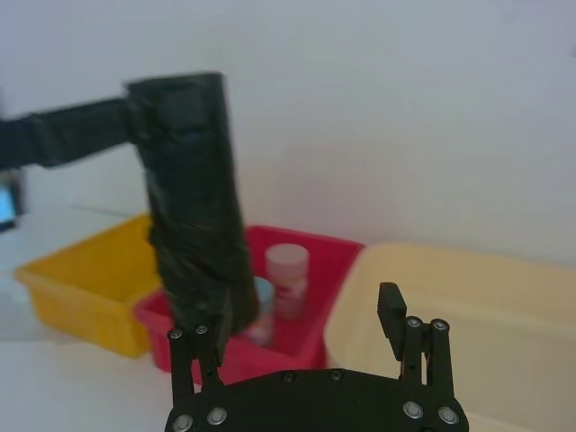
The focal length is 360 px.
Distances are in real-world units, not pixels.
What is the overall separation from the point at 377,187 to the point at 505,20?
23.9 cm

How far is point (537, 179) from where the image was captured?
0.428 metres

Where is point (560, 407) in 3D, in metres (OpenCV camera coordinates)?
(0.245, 0.174, 0.319)

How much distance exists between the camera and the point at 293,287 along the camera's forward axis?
16.65 inches

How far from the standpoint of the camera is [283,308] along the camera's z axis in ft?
1.419

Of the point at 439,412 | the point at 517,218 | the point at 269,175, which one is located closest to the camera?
the point at 439,412

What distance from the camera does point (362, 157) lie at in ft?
1.636

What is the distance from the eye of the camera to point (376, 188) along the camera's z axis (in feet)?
1.665

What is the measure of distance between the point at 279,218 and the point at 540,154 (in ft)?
1.183

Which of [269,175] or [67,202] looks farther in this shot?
[67,202]

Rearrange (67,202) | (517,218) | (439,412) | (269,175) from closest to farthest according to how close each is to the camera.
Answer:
(439,412)
(517,218)
(269,175)
(67,202)

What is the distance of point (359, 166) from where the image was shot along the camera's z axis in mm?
505

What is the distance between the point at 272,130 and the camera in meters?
0.528

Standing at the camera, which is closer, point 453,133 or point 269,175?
point 453,133

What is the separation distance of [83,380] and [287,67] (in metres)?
0.434

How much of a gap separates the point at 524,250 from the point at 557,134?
0.151 metres

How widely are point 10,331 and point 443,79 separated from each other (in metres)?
0.568

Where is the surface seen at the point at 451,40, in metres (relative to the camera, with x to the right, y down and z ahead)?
(0.186, -0.202, 0.404)

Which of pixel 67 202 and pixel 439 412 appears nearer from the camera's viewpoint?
pixel 439 412

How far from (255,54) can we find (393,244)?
1.061ft

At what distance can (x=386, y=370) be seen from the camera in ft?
1.157

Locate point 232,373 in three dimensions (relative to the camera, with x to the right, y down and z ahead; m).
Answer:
(-0.051, 0.139, 0.313)

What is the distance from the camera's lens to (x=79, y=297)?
34.7 centimetres
